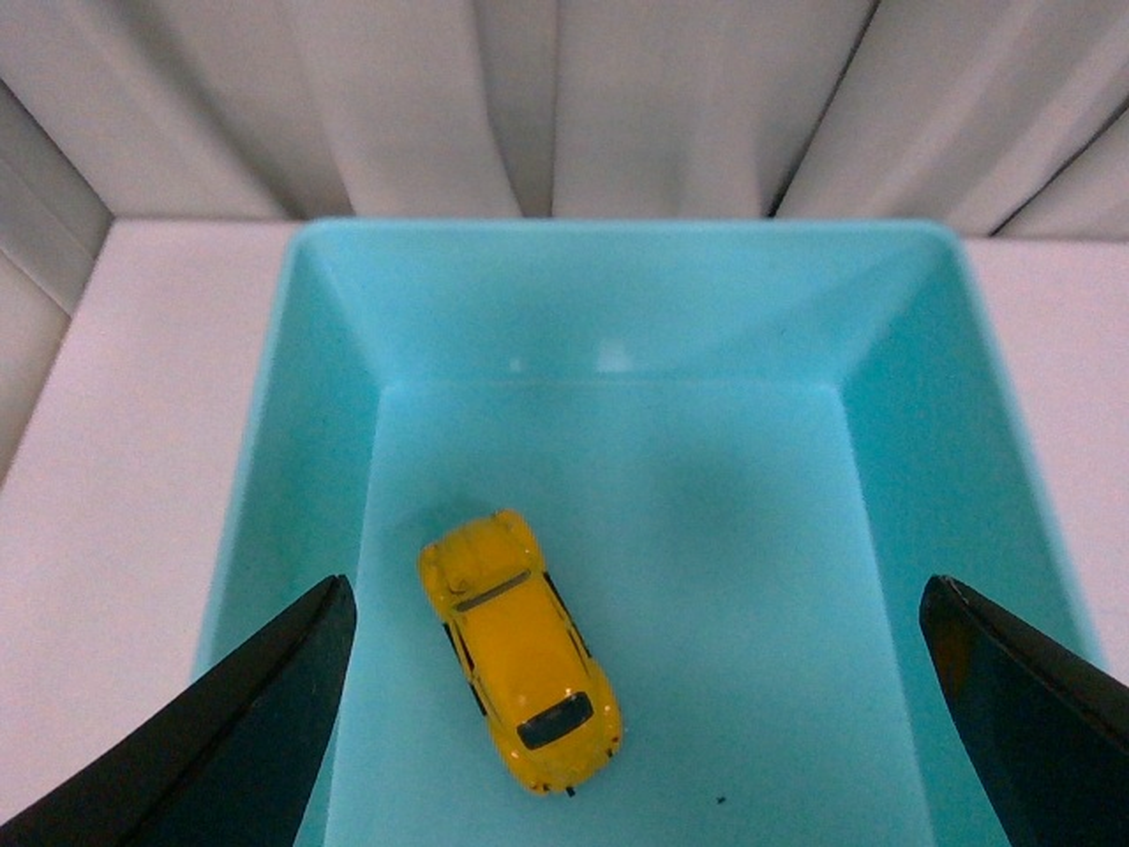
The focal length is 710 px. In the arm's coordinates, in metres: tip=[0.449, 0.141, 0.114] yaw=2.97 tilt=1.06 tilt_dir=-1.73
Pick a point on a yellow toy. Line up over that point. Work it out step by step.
Yellow toy: pixel (542, 692)
Spot straight below the gripper: (583, 734)
Error right in the picture ≈ -0.014 m
Error up in the picture ≈ 0.013 m
Picture right, in the arm's axes = (cos(yaw), sin(yaw)) = (cos(2.97), sin(2.97)) = (-0.985, 0.171)
Picture up, in the arm's axes = (-sin(yaw), cos(yaw)) = (-0.171, -0.985)
Move = error right · picture right + error up · picture up = -0.014 · (-0.985, 0.171) + 0.013 · (-0.171, -0.985) = (0.012, -0.015) m
Target = tip + move = (0.449, 0.141) + (0.012, -0.015) = (0.461, 0.126) m
Distance to move = √(0.012² + (-0.015)²) = 0.019 m
Lined up to begin with (within 0.02 m)? 0.019 < 0.02, so yes
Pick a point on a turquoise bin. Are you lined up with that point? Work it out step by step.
Turquoise bin: pixel (747, 427)
Spot straight below the gripper: (583, 734)
Error right in the picture ≈ 0.080 m
Error up in the picture ≈ 0.142 m
Picture right, in the arm's axes = (cos(yaw), sin(yaw)) = (cos(2.97), sin(2.97)) = (-0.985, 0.171)
Picture up, in the arm's axes = (-sin(yaw), cos(yaw)) = (-0.171, -0.985)
Move = error right · picture right + error up · picture up = 0.080 · (-0.985, 0.171) + 0.142 · (-0.171, -0.985) = (-0.103, -0.126) m
Target = tip + move = (0.449, 0.141) + (-0.103, -0.126) = (0.346, 0.015) m
Distance to move = √((-0.103)² + (-0.126)²) = 0.163 m
Lined up (within 0.02 m)? 0.163 ≥ 0.02, so no
